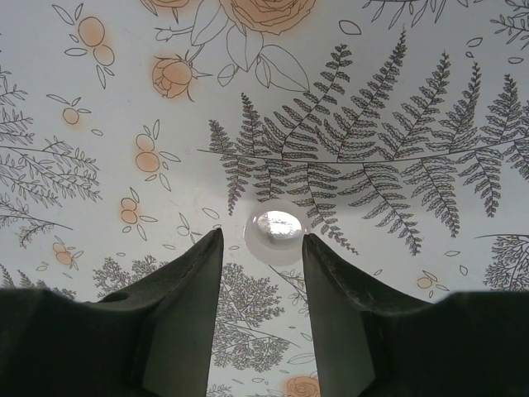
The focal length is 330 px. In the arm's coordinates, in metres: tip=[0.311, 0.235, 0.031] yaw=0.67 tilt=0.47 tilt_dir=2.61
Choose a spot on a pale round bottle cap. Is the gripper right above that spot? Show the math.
Pale round bottle cap: pixel (276, 227)
Where the gripper would land: (269, 218)
Gap right in the image ~ 0.003 m
Gap up in the image ~ -0.005 m
Image right, in the arm's axes = (cos(yaw), sin(yaw)) = (cos(0.67), sin(0.67)) = (0.784, 0.621)
Image up, in the arm's axes = (-sin(yaw), cos(yaw)) = (-0.621, 0.784)
Move = gap right * image right + gap up * image up = 0.003 * (0.784, 0.621) + (-0.005) * (-0.621, 0.784) = (0.005, -0.002) m
Target = tip + move = (0.311, 0.235) + (0.005, -0.002) = (0.316, 0.233) m
Distance to move = sqrt(0.005**2 + (-0.002)**2) = 0.005 m
Lined up (within 0.02 m)? 0.005 < 0.02, so yes
